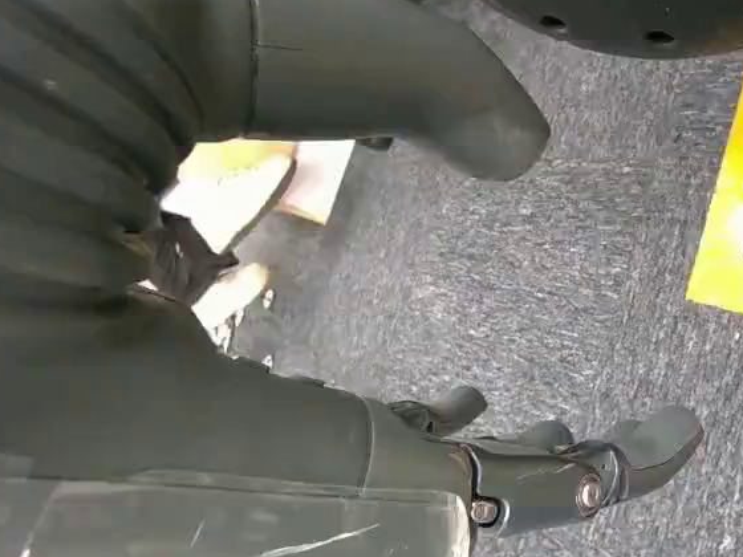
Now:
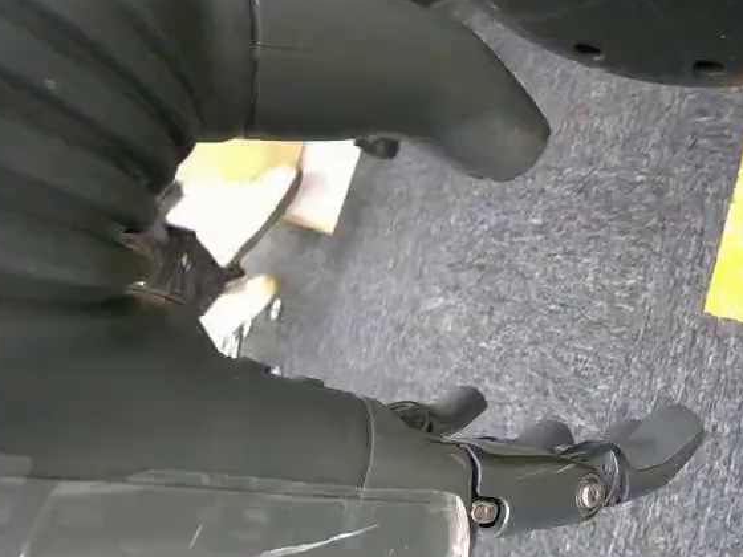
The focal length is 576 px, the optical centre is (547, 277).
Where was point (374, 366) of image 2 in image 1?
[365, 354]
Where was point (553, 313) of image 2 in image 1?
[541, 301]
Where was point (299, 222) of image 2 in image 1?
[292, 210]
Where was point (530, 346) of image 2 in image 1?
[517, 333]
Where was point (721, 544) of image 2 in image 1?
[697, 522]
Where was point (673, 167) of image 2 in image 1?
[659, 159]
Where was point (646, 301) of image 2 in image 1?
[631, 289]
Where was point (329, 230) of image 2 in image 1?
[323, 219]
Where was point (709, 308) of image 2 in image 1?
[690, 295]
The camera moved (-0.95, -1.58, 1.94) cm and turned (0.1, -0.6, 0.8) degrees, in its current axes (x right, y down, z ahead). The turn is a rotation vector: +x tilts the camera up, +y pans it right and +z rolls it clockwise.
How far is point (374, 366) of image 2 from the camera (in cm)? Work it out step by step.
Match in image 1: (365, 354)
Lens distortion: small
Corrected for the turn = (365, 354) rotated by (-0.1, 0.6, -0.8) degrees = (373, 357)
Disparity in y = 357 - 366 = -9 px, too small to triangulate
Depth by eye ≈ 107.9 cm
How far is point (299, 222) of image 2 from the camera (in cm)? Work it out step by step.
Match in image 1: (292, 210)
Lens distortion: small
Corrected for the turn = (292, 210) rotated by (-0.1, 0.6, -0.8) degrees = (298, 215)
Disparity in y = 215 - 222 = -7 px, too small to triangulate
Depth by eye ≈ 143.3 cm
